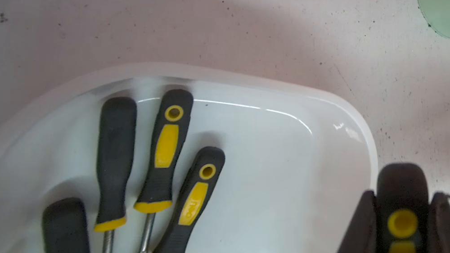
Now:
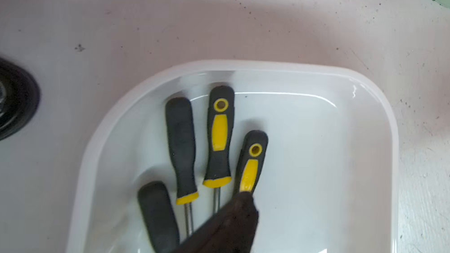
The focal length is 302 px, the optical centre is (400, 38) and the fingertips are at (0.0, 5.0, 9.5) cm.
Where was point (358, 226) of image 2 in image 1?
out of view
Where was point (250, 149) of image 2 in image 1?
[201, 170]
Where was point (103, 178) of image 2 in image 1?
out of view
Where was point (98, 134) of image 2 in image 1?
[0, 137]
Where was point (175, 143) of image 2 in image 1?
[106, 154]
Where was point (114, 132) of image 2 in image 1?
[23, 137]
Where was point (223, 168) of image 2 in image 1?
[164, 189]
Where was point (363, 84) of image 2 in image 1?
[347, 113]
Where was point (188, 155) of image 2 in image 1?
[121, 171]
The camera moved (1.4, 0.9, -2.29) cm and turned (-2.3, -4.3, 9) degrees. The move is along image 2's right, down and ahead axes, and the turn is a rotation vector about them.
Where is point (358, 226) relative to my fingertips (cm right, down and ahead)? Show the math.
Same point in image 1: out of view, so can't triangulate
Estimated depth ~ 24.3 cm
Right of the camera ~ -3.4 cm
Down from the camera ~ 14.1 cm
From the fingertips = (right, down, depth) - fingertips = (-3.4, 14.1, 24.3) - (0.0, 5.0, 9.5) = (-3.4, 9.1, 14.8) cm
Is that point where the fingertips would close? no
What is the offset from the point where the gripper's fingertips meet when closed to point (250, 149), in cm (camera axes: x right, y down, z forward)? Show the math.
Same point in image 1: (201, 170)
Lens distortion: small
Without the rotation = (201, 170) rotated by (2.3, 4.3, -9) degrees = (255, 177)
Parallax in y = 177 - 149 = 28 px
Pixels from centre = 177 - 38 = 139 px
Depth = (focal length * move down - pixels from centre * move ahead) / parallax = (302 * 0.9 - 139 * (-2.29)) / 28 = (271.8 - (-318.31)) / 28 = 590.11 / 28 = 21.1 cm
Right of the camera ~ -10.5 cm
Down from the camera ~ 7.2 cm
From the fingertips = (right, down, depth) - fingertips = (-10.5, 7.2, 21.1) - (0.0, 5.0, 9.5) = (-10.5, 2.2, 11.6) cm
Is that point where the fingertips would close? no
